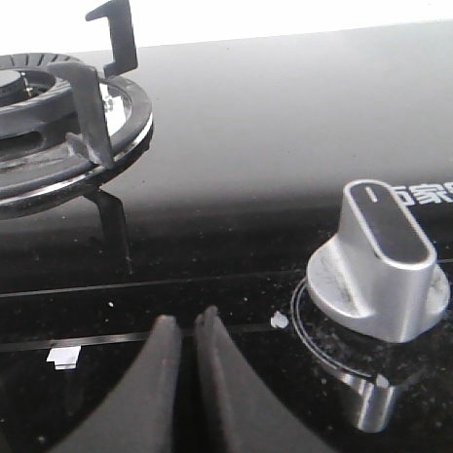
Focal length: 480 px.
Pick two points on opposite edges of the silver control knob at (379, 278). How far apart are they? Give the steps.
Physical size ~ 4.0 cm
Edges: (354, 331), (411, 214)
Size in the image = sqrt((411 - 354)**2 + (331 - 214)**2) = 130 px
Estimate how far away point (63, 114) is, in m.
0.301
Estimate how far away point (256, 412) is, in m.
0.075
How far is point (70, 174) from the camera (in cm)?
25.8
